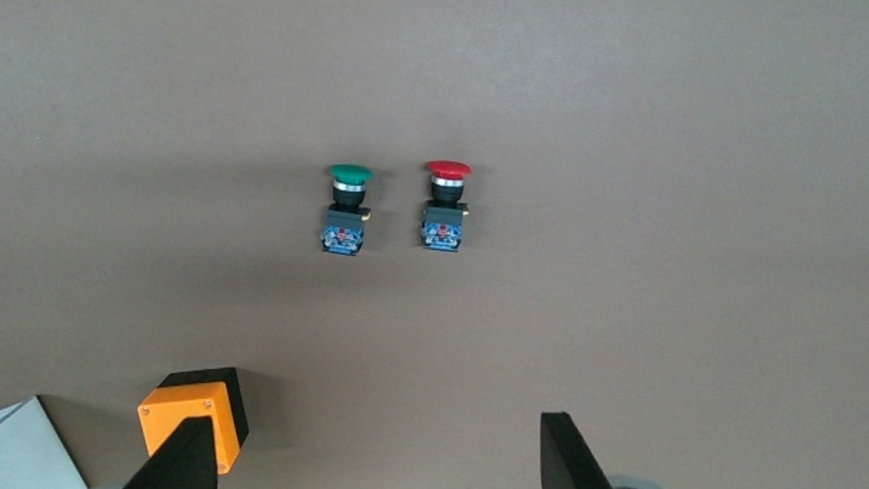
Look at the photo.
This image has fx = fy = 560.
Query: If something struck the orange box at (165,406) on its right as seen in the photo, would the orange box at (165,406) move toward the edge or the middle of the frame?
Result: the edge
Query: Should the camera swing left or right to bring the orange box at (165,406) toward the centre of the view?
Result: left
